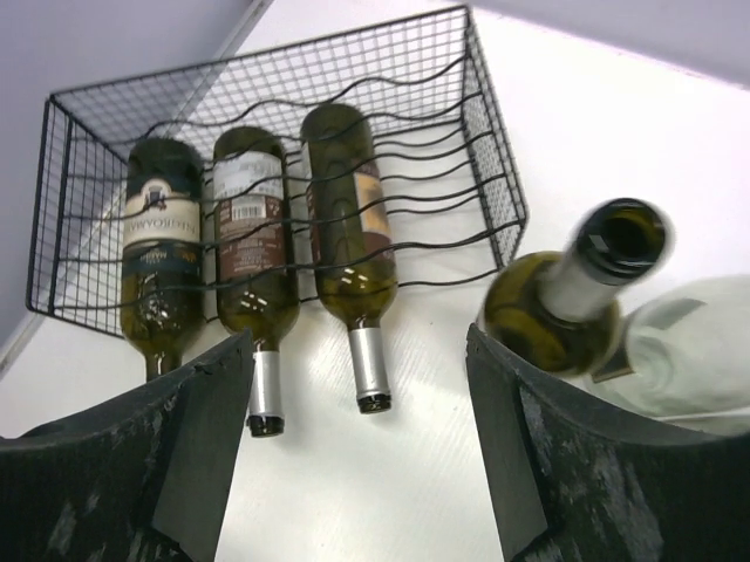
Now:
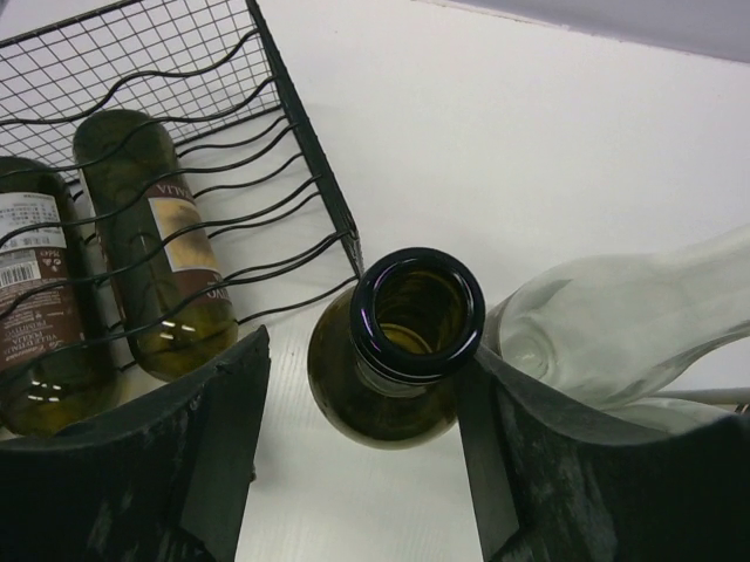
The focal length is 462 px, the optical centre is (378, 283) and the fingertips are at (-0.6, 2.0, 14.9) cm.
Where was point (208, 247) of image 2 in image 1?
[386, 220]
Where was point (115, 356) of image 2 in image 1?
[299, 290]
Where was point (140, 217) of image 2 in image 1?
[344, 186]
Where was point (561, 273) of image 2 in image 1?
[696, 293]
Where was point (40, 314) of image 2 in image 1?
[262, 243]
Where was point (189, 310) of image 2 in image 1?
[366, 264]
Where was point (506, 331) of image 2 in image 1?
[633, 337]
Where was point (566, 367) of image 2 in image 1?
[677, 381]
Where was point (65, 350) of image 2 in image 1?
[271, 274]
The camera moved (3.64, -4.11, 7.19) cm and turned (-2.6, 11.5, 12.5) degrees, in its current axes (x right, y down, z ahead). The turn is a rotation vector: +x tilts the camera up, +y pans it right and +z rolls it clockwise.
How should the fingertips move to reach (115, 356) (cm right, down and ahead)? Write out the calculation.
Match in image 1: (299, 290)
Lens distortion: small
Corrected for the turn = (299, 290) rotated by (2.6, -11.5, -12.5) degrees = (201, 297)
Disparity in x = 201 - 115 = 86 px
Pixels from centre = 201 - 378 = -177 px
Depth = (focal length * move right - pixels from centre * move ahead) / disparity = (462 * 3.64 - (-177) * 7.19) / 86 = (1681.68 - (-1272.63)) / 86 = 2954.31 / 86 = 34.4 cm
Right of the camera: about -19.9 cm
Down from the camera: about 5.5 cm
Offset = (right, down, depth) - fingertips = (-19.9, 5.5, 34.4) - (-0.6, 2.0, 14.9) = (-19.3, 3.5, 19.5) cm
Between the fingers? no
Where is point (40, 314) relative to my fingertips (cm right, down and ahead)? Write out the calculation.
Match in image 1: (262, 243)
Lens distortion: small
Corrected for the turn = (262, 243) rotated by (2.6, -11.5, -12.5) degrees = (148, 257)
Disparity in x = 148 - 40 = 108 px
Pixels from centre = 148 - 378 = -230 px
Depth = (focal length * move right - pixels from centre * move ahead) / disparity = (462 * 3.64 - (-230) * 7.19) / 108 = (1681.68 - (-1653.7)) / 108 = 3335.38 / 108 = 30.9 cm
Right of the camera: about -23.0 cm
Down from the camera: about 2.1 cm
Offset = (right, down, depth) - fingertips = (-23.0, 2.1, 30.9) - (-0.6, 2.0, 14.9) = (-22.4, 0.1, 16.0) cm
Between the fingers? no
